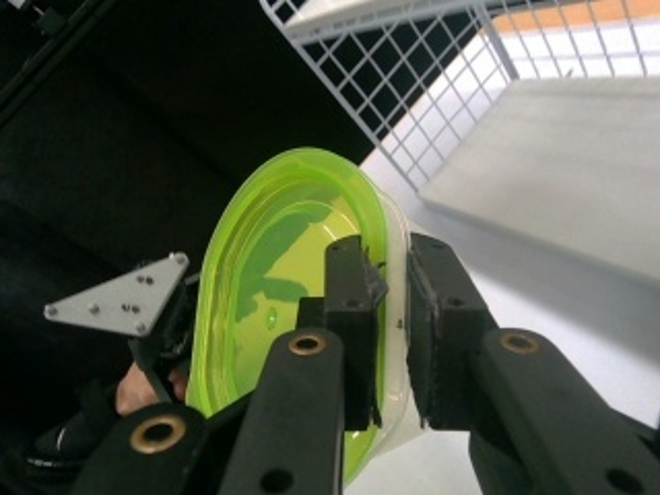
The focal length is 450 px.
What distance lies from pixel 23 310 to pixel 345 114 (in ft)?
3.210

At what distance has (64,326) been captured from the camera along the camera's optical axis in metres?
1.170

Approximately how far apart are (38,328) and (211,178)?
57.8 cm

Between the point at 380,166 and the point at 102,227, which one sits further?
the point at 102,227

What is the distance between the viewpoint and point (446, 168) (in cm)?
41.8

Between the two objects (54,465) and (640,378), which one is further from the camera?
(54,465)

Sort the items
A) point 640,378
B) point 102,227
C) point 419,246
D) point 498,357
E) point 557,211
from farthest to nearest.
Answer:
point 102,227
point 557,211
point 640,378
point 419,246
point 498,357

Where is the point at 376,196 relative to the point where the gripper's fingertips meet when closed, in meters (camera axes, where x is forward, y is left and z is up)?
(0.023, -0.001, 0.022)

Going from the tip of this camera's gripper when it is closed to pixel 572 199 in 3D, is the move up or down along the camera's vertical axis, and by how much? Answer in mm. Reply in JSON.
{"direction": "up", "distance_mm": 40}

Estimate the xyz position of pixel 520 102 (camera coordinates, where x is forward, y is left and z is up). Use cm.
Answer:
(40.2, -17.4, 13.3)

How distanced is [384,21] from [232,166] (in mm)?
1097

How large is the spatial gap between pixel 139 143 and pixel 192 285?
0.926 metres

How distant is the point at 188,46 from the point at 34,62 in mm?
338

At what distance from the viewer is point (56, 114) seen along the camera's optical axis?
3.437 ft

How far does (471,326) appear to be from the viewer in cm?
7.6

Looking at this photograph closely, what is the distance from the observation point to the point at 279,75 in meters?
1.218

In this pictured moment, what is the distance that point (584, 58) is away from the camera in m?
0.383

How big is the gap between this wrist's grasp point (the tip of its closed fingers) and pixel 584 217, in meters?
0.235

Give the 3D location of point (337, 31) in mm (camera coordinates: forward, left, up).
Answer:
(274, -5, 132)

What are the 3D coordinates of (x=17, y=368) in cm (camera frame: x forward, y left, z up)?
(116.4, 79.5, -30.7)

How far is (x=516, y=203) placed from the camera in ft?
1.090

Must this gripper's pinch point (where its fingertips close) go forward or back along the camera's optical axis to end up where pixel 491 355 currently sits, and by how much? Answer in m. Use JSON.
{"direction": "back", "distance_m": 0.045}

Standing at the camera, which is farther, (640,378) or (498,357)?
(640,378)

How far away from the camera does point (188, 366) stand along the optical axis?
332mm

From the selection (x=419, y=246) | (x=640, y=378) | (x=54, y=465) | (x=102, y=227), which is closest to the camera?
(x=419, y=246)

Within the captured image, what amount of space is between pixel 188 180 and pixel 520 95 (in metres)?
0.999

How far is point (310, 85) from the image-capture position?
4.098 feet
